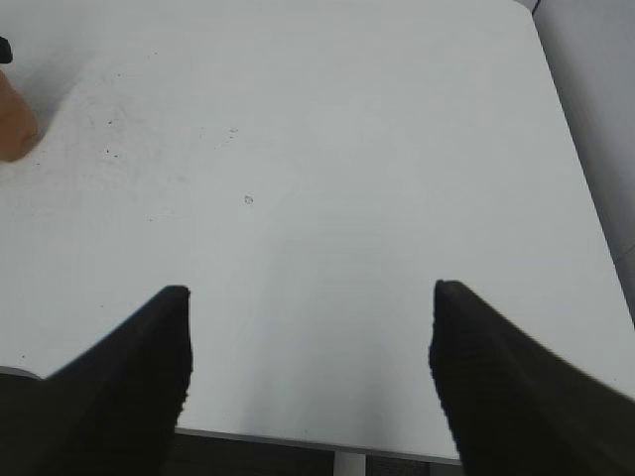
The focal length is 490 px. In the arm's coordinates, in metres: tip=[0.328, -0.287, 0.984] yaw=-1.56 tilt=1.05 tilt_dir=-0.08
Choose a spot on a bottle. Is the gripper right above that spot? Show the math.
Bottle: pixel (11, 123)
Going straight down, the gripper lands at: (256, 469)
Gap right in the picture ≈ -0.203 m
Gap up in the picture ≈ 0.240 m
Picture right, in the arm's axes = (cos(yaw), sin(yaw)) = (cos(-1.56), sin(-1.56)) = (0.011, -1.000)
Picture up, in the arm's axes = (-sin(yaw), cos(yaw)) = (1.000, 0.011)
Move = gap right × picture right + gap up × picture up = -0.203 × (0.011, -1.000) + 0.240 × (1.000, 0.011) = (0.238, 0.206) m
Goal = tip + move = (0.328, -0.287) + (0.238, 0.206) = (0.566, -0.081) m
Distance to move = √(0.238² + 0.206²) = 0.315 m
Lined up (within 0.02 m)? 0.315 ≥ 0.02, so no
